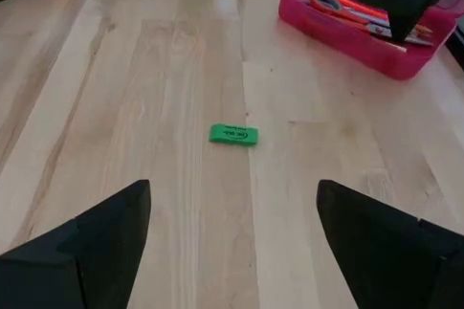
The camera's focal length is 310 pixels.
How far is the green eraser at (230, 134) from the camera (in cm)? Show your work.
Physical size ≈ 4.8 cm
Edges: (211, 132), (257, 137)
Size in the image = √((257 - 211)² + (137 - 132)²) = 46 px
Depth = focal length × physical size / size in the image = 310 × 4.8 / 46 = 32.3 cm
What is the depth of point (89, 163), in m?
0.298
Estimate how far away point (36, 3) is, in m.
0.459
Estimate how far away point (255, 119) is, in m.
0.342
